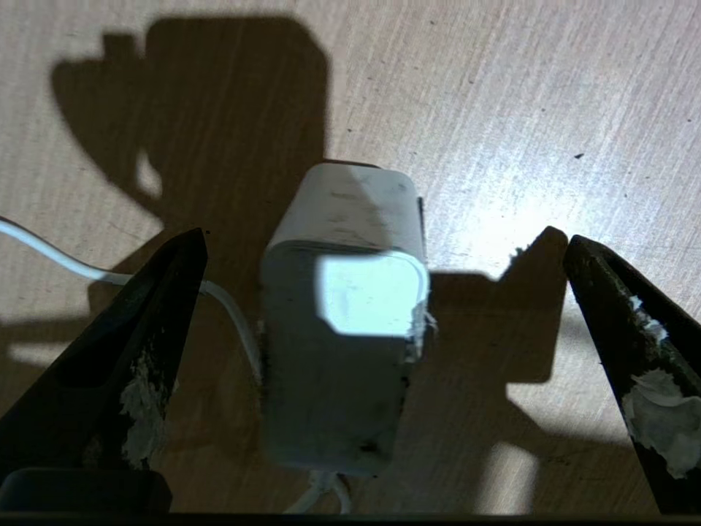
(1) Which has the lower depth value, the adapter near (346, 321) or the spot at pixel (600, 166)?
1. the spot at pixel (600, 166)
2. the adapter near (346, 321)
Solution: 2.
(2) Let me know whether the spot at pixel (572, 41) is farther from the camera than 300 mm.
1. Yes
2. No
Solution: 2.
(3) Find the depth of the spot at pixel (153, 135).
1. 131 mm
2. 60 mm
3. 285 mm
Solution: 1.
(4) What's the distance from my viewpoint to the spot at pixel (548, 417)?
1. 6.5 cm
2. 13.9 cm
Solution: 2.
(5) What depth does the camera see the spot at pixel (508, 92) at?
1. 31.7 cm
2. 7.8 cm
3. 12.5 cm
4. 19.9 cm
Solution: 3.
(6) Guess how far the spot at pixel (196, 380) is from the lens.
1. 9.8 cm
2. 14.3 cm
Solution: 2.
